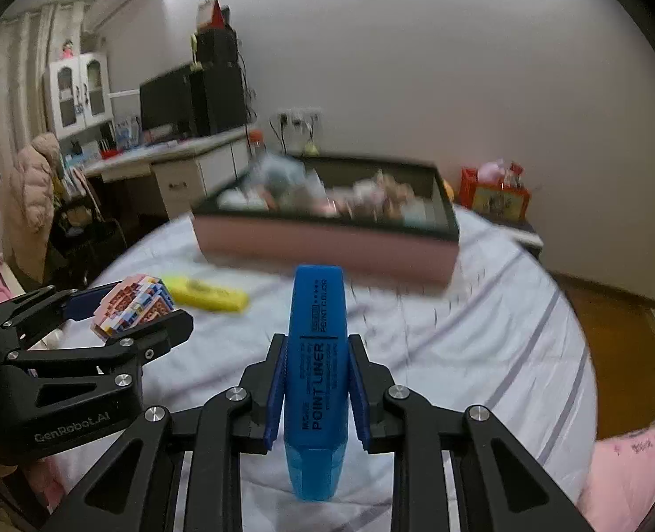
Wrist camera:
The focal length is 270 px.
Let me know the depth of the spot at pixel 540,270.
25.4 cm.

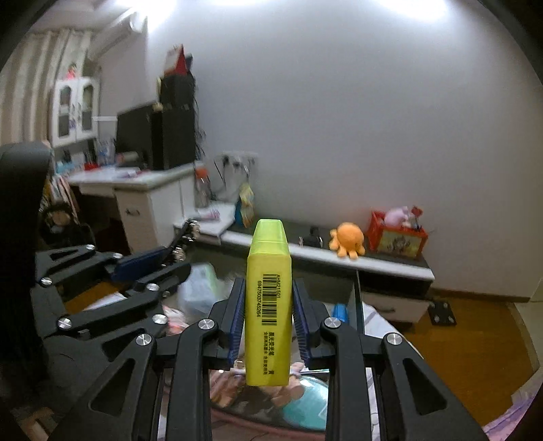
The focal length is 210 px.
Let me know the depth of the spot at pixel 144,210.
93.4 cm.

